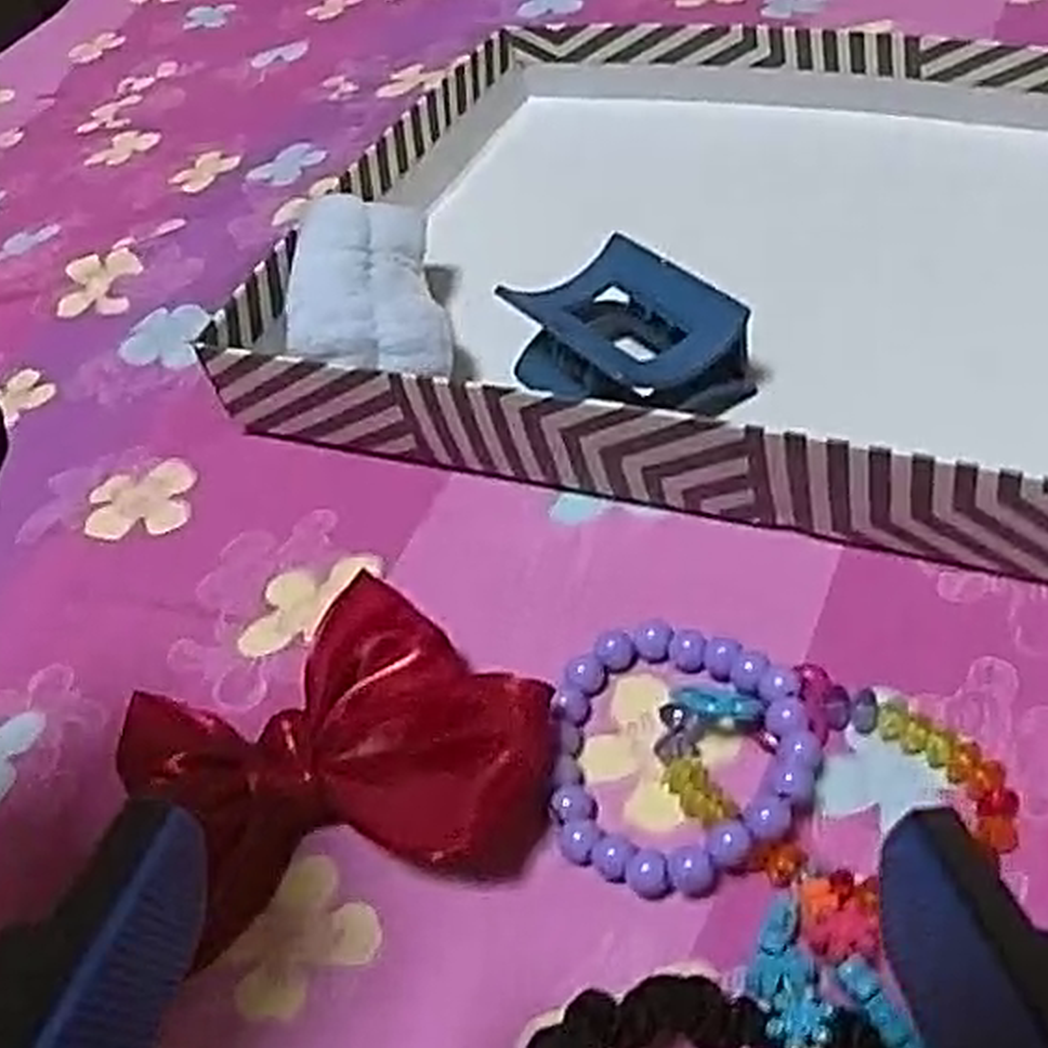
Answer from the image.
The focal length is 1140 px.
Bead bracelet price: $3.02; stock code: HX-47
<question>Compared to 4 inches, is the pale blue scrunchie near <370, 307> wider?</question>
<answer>no</answer>
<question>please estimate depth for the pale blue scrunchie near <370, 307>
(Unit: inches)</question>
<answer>About 13.2 inches.</answer>
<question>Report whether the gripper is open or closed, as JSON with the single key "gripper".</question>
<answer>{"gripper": "open"}</answer>
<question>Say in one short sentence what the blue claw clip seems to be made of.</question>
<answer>The blue claw clip seems to be made of plastic.</answer>
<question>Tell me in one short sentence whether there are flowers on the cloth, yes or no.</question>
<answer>Yes, the cloth has a flower pattern.</answer>
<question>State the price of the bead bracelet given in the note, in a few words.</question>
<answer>$3.02</answer>
